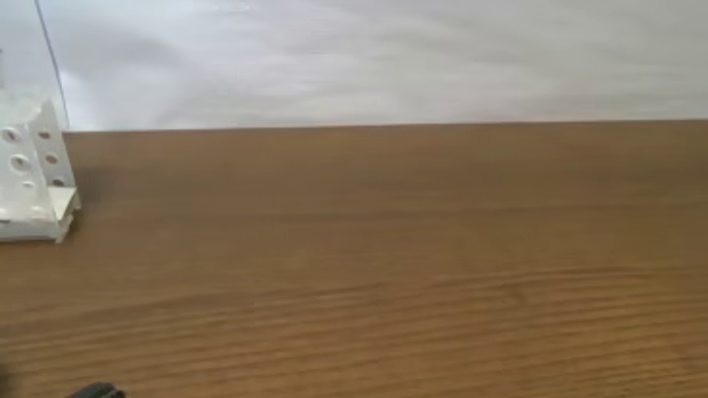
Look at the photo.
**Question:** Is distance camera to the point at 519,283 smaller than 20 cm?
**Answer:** No.

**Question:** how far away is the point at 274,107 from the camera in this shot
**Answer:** Somewhere near 62.8 cm.

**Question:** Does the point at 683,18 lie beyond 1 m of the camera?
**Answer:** No.

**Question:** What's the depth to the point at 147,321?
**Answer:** The point at 147,321 sits about 38.9 cm away.

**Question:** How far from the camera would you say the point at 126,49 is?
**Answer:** It's 59.3 cm away.

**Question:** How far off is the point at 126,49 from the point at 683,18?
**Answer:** The distance is about 53.2 cm.

